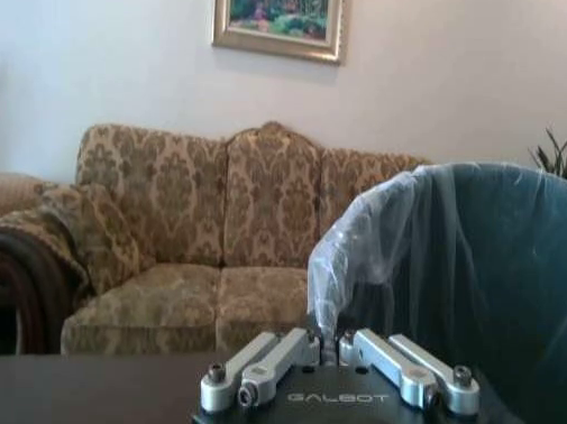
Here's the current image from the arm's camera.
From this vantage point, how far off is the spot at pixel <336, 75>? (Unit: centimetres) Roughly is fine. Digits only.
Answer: 237
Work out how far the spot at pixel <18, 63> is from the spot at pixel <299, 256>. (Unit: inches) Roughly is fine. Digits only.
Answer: 69
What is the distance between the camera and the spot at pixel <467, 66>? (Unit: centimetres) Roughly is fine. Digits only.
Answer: 246
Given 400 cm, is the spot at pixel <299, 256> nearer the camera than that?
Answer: Yes
